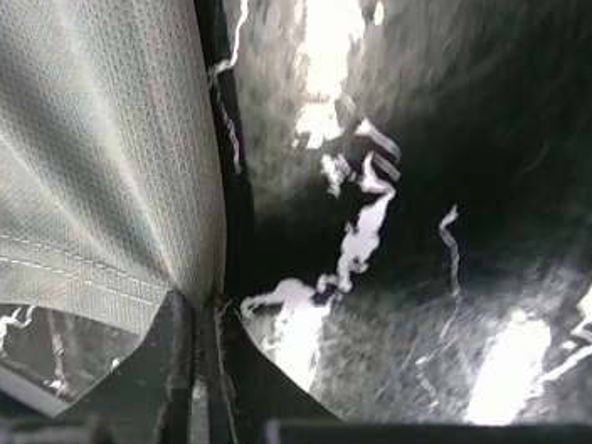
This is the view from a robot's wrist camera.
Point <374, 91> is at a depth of 4.2 in.
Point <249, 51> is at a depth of 4.5 in.
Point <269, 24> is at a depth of 4.3 in.
